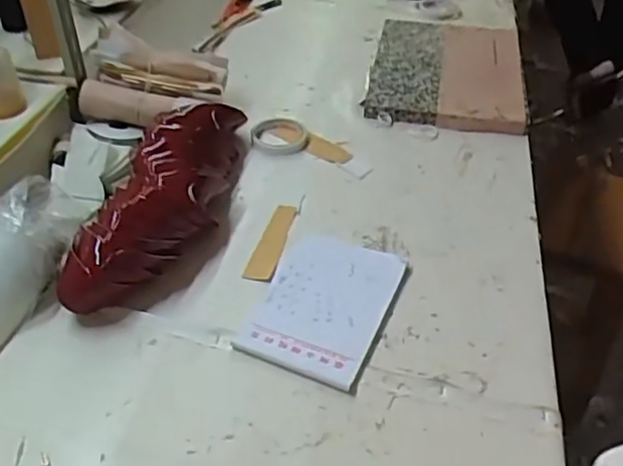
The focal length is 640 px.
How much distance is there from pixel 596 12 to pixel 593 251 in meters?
1.320

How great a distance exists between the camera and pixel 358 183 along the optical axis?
3.305ft

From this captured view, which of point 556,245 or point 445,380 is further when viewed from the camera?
point 556,245

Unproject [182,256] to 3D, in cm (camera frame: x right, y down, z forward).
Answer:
(-16.3, 3.0, 81.2)

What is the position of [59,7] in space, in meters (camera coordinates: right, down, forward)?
(-0.392, -0.352, 1.005)

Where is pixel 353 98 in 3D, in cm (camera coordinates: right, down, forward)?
(7.8, -25.0, 120.2)

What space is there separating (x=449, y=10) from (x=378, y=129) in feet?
1.847

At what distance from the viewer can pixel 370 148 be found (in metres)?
1.077

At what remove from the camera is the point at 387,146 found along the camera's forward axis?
108.1 centimetres

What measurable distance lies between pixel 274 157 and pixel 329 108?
0.559 feet

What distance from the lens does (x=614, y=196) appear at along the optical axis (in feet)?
4.393

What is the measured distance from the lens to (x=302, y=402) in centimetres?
68.1

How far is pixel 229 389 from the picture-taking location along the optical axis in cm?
69.1

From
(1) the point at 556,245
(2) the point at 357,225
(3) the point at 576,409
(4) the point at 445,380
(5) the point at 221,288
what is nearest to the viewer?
(4) the point at 445,380

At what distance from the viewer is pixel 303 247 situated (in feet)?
2.873

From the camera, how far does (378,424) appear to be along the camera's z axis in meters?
0.667

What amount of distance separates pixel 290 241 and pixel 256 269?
74 mm

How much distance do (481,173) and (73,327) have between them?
25.56 inches

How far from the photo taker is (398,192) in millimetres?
981

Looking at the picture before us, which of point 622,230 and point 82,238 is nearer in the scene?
point 82,238

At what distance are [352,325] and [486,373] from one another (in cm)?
16.1

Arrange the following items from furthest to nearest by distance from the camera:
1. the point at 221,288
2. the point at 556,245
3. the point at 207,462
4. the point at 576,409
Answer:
the point at 576,409, the point at 556,245, the point at 221,288, the point at 207,462

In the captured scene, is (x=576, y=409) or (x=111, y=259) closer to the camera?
(x=111, y=259)
